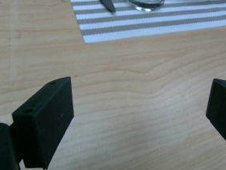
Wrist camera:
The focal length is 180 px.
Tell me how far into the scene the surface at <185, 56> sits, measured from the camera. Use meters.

0.197 meters

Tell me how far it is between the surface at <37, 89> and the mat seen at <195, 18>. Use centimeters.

23.3 centimeters

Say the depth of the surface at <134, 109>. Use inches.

5.9 inches

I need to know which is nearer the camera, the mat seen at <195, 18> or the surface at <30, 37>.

The surface at <30, 37>

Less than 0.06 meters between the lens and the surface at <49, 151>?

No

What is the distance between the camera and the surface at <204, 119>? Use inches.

5.8 inches

